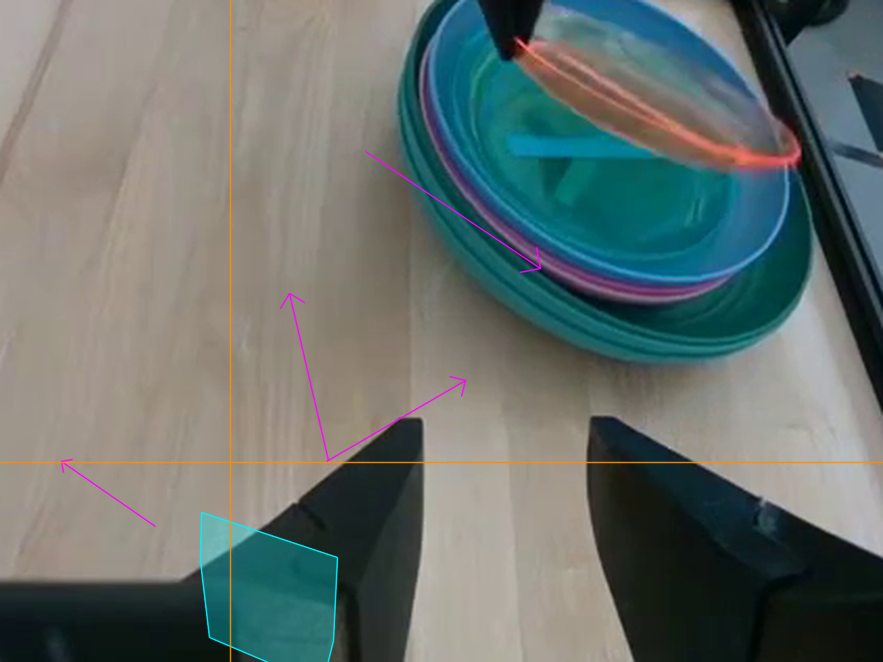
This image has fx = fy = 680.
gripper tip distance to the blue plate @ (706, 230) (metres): 0.27
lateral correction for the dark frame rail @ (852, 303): right
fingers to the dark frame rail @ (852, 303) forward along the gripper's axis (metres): 0.32
